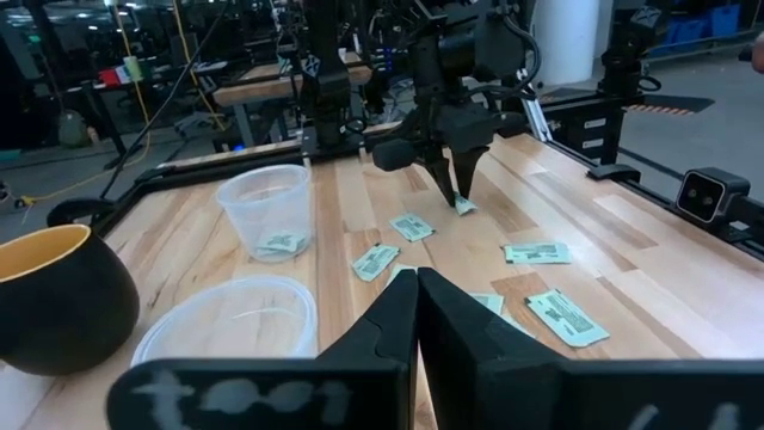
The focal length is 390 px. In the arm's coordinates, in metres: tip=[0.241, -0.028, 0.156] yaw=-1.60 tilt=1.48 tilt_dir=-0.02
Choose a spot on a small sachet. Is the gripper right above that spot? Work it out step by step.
Small sachet: pixel (463, 206)
Where the gripper would land: below the picture
Gap right in the picture ≈ 0.073 m
Gap up in the picture ≈ 0.369 m
Picture right, in the arm's axes = (cos(yaw), sin(yaw)) = (cos(-1.60), sin(-1.60)) = (-0.029, -1.000)
Picture up, in the arm's axes = (-sin(yaw), cos(yaw)) = (1.000, -0.029)
Move = gap right × picture right + gap up × picture up = 0.073 × (-0.029, -1.000) + 0.369 × (1.000, -0.029) = (0.367, -0.084) m
New position = tip + move = (0.241, -0.028) + (0.367, -0.084) = (0.608, -0.112) m
Distance to move = √(0.367² + (-0.084)²) = 0.376 m
Lined up (within 0.02 m)? 0.376 ≥ 0.02, so no
